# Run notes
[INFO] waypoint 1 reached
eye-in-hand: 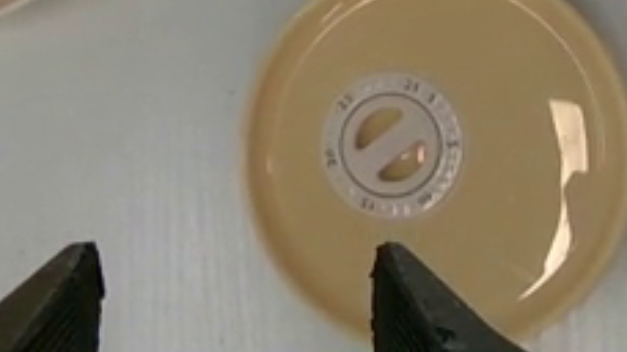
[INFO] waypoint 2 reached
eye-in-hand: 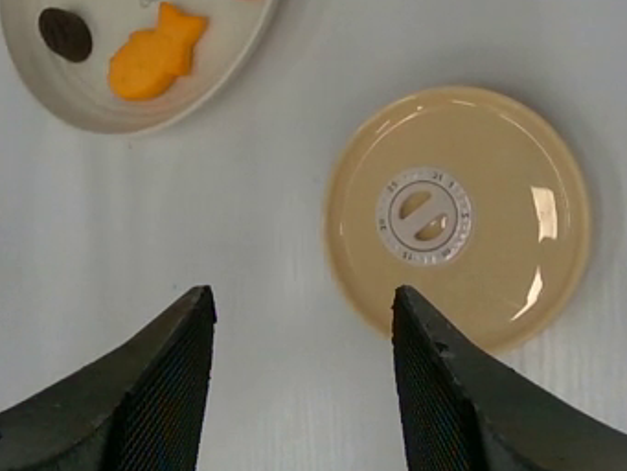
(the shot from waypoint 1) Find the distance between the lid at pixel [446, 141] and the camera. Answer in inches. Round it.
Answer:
Maybe 12 in.
